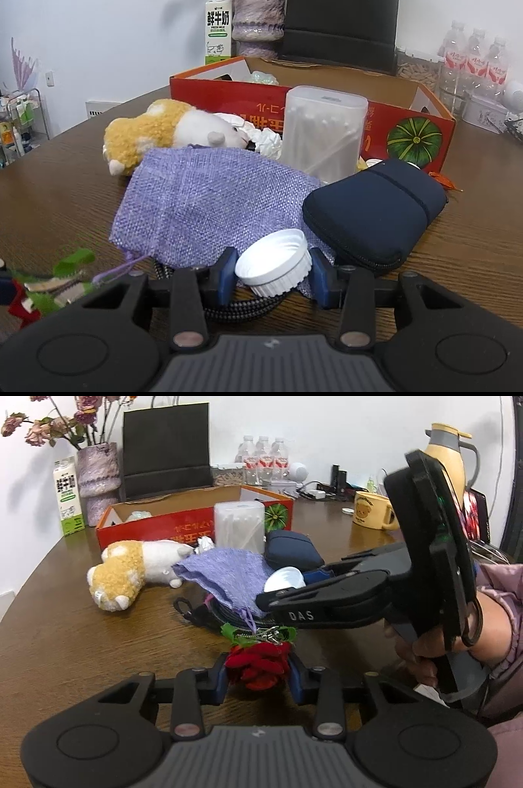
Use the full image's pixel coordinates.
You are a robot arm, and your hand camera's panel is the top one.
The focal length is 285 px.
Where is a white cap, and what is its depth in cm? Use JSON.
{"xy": [274, 267], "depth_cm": 11.8}
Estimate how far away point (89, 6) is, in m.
0.829
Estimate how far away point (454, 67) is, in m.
0.510
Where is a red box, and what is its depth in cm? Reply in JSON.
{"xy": [234, 97], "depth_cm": 29.9}
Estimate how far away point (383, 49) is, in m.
0.525
